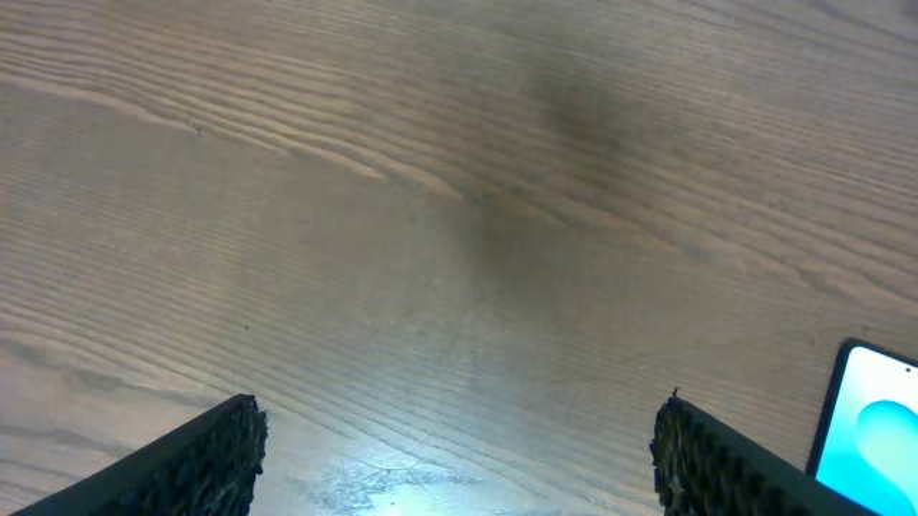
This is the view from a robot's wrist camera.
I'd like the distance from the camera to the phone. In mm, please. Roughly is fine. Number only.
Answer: 289
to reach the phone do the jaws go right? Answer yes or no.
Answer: yes
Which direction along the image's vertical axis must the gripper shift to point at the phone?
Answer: down
